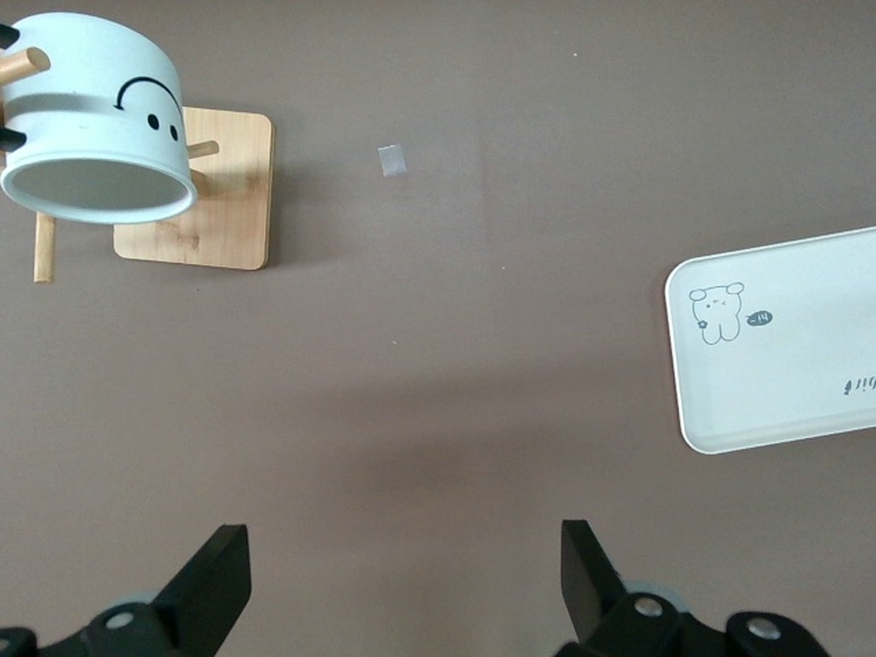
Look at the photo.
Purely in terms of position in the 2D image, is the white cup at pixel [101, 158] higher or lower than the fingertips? higher
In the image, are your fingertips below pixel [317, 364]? yes
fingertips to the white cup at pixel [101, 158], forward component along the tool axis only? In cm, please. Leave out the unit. 11.9
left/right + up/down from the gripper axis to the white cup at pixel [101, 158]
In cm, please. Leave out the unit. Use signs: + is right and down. [-16.5, -14.3]
